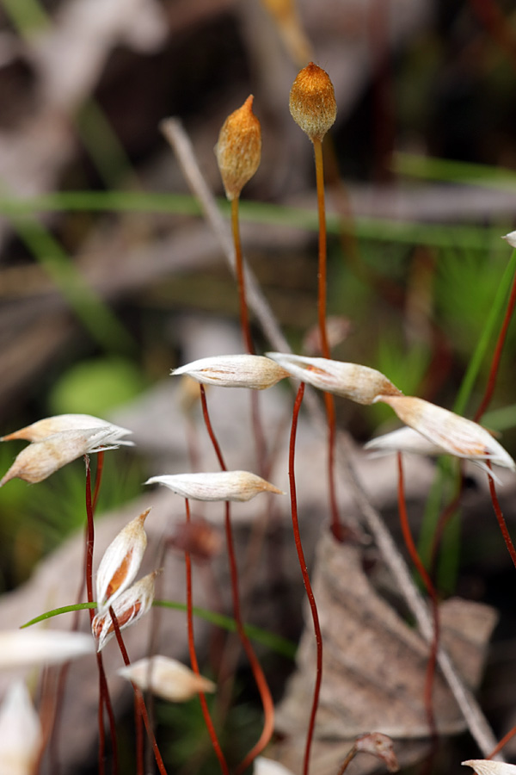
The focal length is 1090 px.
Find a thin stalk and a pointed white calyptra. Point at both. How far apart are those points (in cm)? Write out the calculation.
Thin stalk: at (323, 334), depth ≈ 6.5 cm
Pointed white calyptra: at (216, 485), depth ≈ 5.8 cm
Gap in the image plane ≈ 1.0 cm
Depth gap = 6.5 - 5.8 = 0.7 cm
Total distance = sqrt(gap in the image plane^2 + depth gap^2) = sqrt(1.0^2 + 0.7^2) = 1.2 cm
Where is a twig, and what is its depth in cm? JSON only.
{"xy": [341, 445], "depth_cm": 7.5}
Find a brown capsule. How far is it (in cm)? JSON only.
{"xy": [239, 149], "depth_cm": 6.2}
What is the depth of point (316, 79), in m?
0.06
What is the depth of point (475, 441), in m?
0.05
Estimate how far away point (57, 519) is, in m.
0.10
